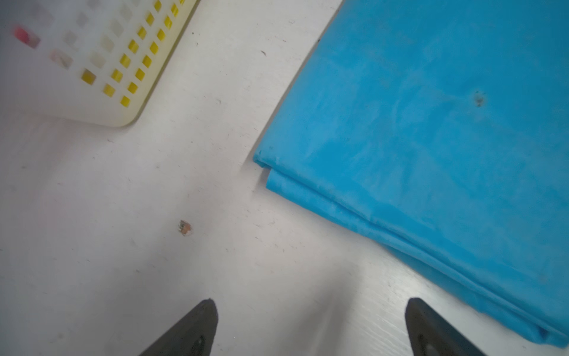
Find the depth of pixel (440, 102).
Options: 8.5cm | 3.4cm | 13.3cm | 5.4cm
Answer: 13.3cm
Find the depth of pixel (517, 333).
Options: 6.9cm | 11.7cm
Answer: 11.7cm
Find the depth of pixel (484, 25).
Options: 13.9cm | 9.0cm
Answer: 13.9cm
Find the depth of pixel (56, 278).
Options: 39.6cm | 9.4cm | 24.5cm | 15.2cm
Answer: 15.2cm
Find the depth of pixel (88, 289).
Options: 9.8cm | 4.3cm | 6.5cm | 14.8cm
Answer: 14.8cm
